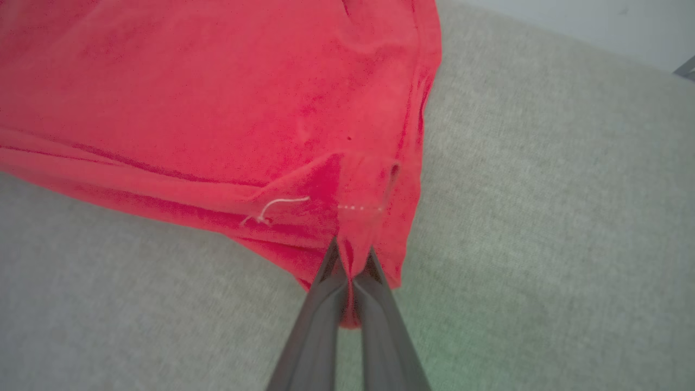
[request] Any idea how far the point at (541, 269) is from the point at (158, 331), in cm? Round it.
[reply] around 19cm
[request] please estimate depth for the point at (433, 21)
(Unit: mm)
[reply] around 187mm
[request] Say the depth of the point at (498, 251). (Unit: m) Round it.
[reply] around 0.14m
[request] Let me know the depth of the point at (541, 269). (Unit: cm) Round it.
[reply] around 13cm
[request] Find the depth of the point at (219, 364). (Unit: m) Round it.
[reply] around 0.12m
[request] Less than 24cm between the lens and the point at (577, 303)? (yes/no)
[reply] yes
